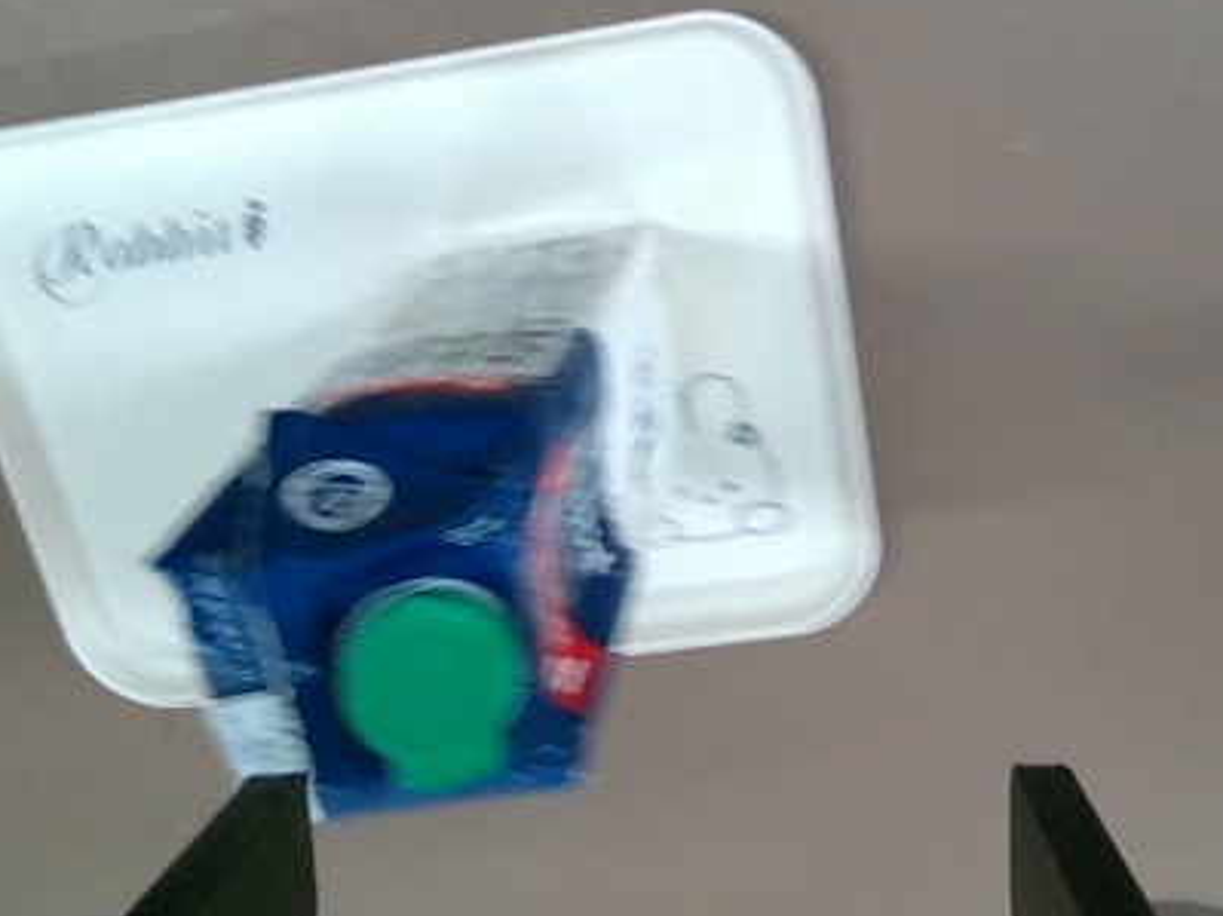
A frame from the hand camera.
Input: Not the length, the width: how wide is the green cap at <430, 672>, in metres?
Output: 0.034 metres.
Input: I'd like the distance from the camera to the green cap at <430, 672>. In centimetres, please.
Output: 21.1 centimetres.
